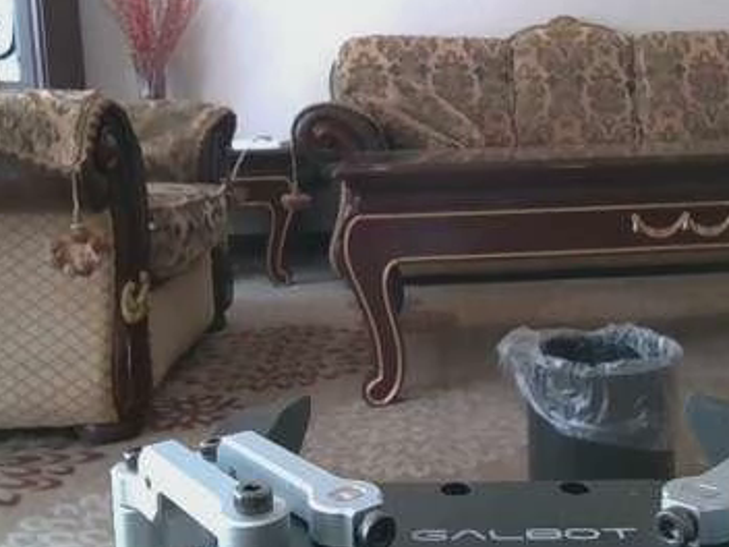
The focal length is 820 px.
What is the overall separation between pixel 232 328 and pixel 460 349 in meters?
0.73

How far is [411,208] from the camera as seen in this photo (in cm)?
169.1

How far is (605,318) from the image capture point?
7.785ft

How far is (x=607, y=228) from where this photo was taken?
66.66 inches

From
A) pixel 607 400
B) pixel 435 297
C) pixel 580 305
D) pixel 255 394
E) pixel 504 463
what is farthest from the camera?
pixel 435 297

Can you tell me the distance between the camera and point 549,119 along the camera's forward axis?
3413 millimetres

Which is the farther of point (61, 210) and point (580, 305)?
point (580, 305)

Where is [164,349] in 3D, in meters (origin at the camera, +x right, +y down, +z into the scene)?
(-0.444, 0.168, 1.911)

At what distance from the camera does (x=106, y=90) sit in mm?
3672

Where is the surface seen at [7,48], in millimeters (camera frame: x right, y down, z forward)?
(-1440, -917, 3421)

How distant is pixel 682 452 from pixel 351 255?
754mm

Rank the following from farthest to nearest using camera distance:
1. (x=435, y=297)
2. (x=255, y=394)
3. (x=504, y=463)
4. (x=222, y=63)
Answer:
(x=222, y=63), (x=435, y=297), (x=255, y=394), (x=504, y=463)

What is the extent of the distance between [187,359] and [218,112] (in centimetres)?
68.1

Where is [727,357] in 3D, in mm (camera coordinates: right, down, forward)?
(895, 209, 1938)

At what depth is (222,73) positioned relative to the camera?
377.9 centimetres

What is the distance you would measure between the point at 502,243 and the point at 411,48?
77.16 inches

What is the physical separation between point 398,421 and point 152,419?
0.52m

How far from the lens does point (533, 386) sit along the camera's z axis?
1123 mm

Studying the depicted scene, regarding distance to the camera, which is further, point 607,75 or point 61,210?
point 607,75

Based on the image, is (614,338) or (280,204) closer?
(614,338)

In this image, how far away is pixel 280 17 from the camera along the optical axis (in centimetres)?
372.3

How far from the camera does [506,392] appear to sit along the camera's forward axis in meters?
1.82

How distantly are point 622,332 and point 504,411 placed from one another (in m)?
0.49
